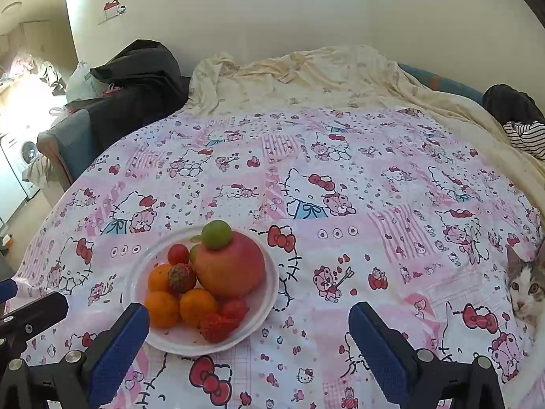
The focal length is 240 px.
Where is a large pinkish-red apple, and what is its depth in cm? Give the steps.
Location: (231, 271)
Edge pixels: (198, 279), (262, 254)
Span in the image = sqrt((262 - 198)**2 + (279 - 254)**2) = 69 px
True span ~ 7.9 cm
Depth = focal length * true span / span in the image = 240 * 7.9 / 69 = 27.5 cm
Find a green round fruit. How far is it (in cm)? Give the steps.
Location: (217, 231)
Edge pixels: (206, 245), (227, 223)
Span in the image = sqrt((227 - 206)**2 + (245 - 223)**2) = 30 px
True span ~ 3.2 cm
Depth = focal length * true span / span in the image = 240 * 3.2 / 30 = 25.6 cm
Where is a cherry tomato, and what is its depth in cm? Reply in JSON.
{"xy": [178, 253], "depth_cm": 32.2}
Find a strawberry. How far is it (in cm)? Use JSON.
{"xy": [215, 328], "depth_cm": 22.7}
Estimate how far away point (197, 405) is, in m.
0.19
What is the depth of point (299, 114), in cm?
73.1
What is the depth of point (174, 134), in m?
0.67
